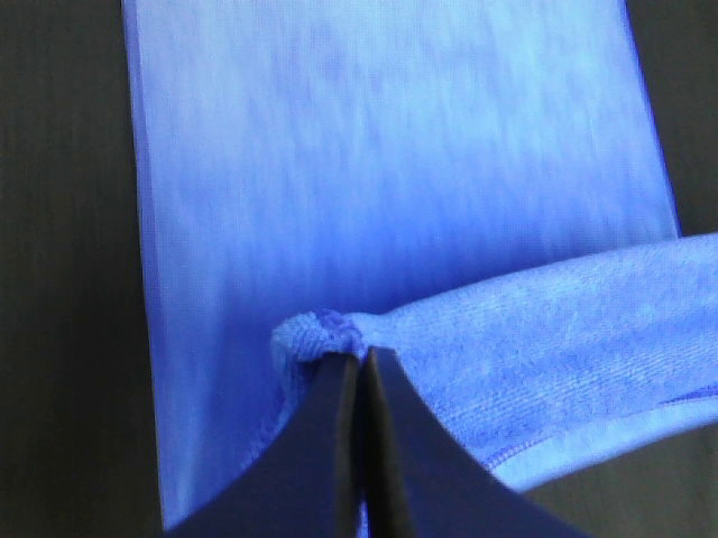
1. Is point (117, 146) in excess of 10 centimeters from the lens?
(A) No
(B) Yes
B
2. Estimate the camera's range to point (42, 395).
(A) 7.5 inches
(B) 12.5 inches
A
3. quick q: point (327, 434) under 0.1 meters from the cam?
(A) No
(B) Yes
B
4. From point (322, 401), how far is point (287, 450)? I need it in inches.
0.6 inches
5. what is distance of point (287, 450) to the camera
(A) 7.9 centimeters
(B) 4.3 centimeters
A
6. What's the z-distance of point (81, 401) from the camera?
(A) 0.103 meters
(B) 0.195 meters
B
